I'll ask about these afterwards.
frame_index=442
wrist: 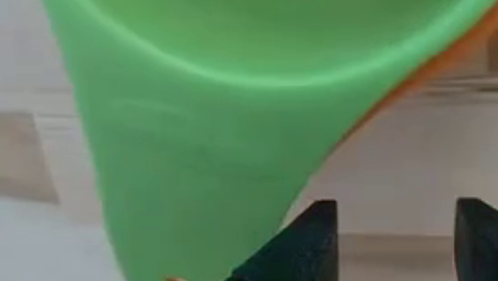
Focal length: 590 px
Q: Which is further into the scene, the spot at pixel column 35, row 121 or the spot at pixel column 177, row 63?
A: the spot at pixel column 35, row 121
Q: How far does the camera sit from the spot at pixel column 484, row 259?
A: approximately 8.3 centimetres
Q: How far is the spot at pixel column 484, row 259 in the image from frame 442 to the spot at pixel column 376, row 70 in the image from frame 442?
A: approximately 3.3 centimetres
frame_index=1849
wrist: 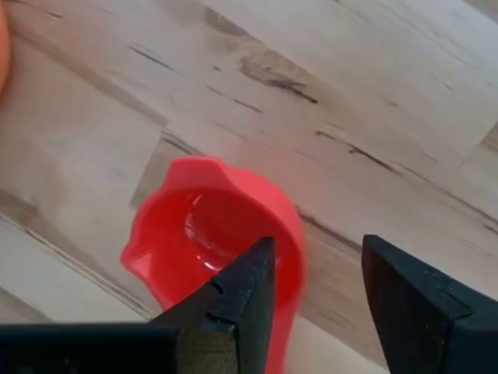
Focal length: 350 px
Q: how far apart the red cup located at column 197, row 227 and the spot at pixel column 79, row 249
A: approximately 7.1 centimetres
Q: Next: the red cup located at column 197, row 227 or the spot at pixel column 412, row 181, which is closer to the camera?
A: the spot at pixel column 412, row 181
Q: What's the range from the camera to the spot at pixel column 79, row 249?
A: approximately 17.7 centimetres
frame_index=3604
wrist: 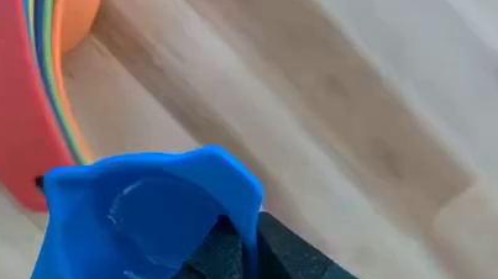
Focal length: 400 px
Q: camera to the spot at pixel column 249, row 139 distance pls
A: approximately 20.4 centimetres
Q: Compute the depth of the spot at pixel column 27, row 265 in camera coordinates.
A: approximately 21.3 centimetres
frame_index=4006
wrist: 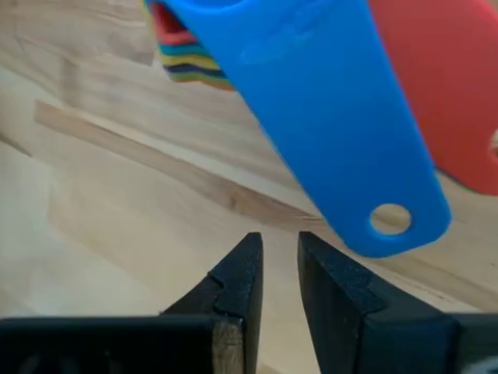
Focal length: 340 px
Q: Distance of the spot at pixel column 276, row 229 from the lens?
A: approximately 17.3 centimetres
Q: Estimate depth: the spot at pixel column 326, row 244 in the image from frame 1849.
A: approximately 14.0 centimetres
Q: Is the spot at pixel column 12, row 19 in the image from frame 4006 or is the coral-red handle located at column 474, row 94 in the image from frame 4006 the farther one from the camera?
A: the spot at pixel column 12, row 19 in the image from frame 4006
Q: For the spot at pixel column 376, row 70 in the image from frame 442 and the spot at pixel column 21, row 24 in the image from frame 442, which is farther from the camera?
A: the spot at pixel column 21, row 24 in the image from frame 442
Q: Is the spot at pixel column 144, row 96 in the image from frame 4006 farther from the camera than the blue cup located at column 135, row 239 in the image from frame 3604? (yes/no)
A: yes
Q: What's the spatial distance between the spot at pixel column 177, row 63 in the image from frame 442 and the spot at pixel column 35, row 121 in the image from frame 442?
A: approximately 10.7 centimetres
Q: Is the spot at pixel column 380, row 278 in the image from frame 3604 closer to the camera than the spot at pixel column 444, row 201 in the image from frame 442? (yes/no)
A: no
